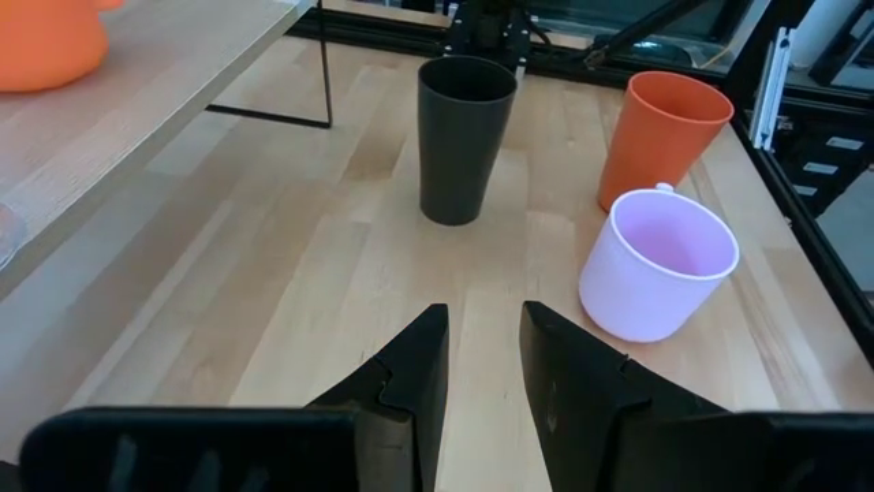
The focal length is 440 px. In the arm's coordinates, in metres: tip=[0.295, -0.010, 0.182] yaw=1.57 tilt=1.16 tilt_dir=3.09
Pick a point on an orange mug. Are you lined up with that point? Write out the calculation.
Orange mug: pixel (52, 34)
Spot straight below the gripper: below the picture
Error right in the picture ≈ -0.214 m
Error up in the picture ≈ 0.179 m
Picture right, in the arm's axes = (cos(yaw), sin(yaw)) = (cos(1.57), sin(1.57)) = (0.001, 1.000)
Picture up, in the arm's axes = (-sin(yaw), cos(yaw)) = (-1.000, 0.001)
Move = error right · picture right + error up · picture up = -0.214 · (0.001, 1.000) + 0.179 · (-1.000, 0.001) = (-0.179, -0.214) m
New position = tip + move = (0.295, -0.010) + (-0.179, -0.214) = (0.116, -0.224) m
Distance to move = √((-0.179)² + (-0.214)²) = 0.279 m
Lined up (within 0.02 m)? 0.279 ≥ 0.02, so no
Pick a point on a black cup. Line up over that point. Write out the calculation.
Black cup: pixel (466, 84)
Spot straight below the gripper: below the picture
Error right in the picture ≈ 0.019 m
Error up in the picture ≈ 0.301 m
Picture right, in the arm's axes = (cos(yaw), sin(yaw)) = (cos(1.57), sin(1.57)) = (0.001, 1.000)
Picture up, in the arm's axes = (-sin(yaw), cos(yaw)) = (-1.000, 0.001)
Move = error right · picture right + error up · picture up = 0.019 · (0.001, 1.000) + 0.301 · (-1.000, 0.001) = (-0.301, 0.019) m
New position = tip + move = (0.295, -0.010) + (-0.301, 0.019) = (-0.006, 0.009) m
Distance to move = √((-0.301)² + 0.019²) = 0.302 m
Lined up already (within 0.02 m)? 0.302 ≥ 0.02, so no
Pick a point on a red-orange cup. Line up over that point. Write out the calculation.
Red-orange cup: pixel (699, 110)
Spot straight below the gripper: below the picture
Error right in the picture ≈ 0.227 m
Error up in the picture ≈ 0.299 m
Picture right, in the arm's axes = (cos(yaw), sin(yaw)) = (cos(1.57), sin(1.57)) = (0.001, 1.000)
Picture up, in the arm's axes = (-sin(yaw), cos(yaw)) = (-1.000, 0.001)
Move = error right · picture right + error up · picture up = 0.227 · (0.001, 1.000) + 0.299 · (-1.000, 0.001) = (-0.299, 0.227) m
New position = tip + move = (0.295, -0.010) + (-0.299, 0.227) = (-0.004, 0.217) m
Distance to move = √((-0.299)² + 0.227²) = 0.375 m
Lined up already (within 0.02 m)? 0.375 ≥ 0.02, so no
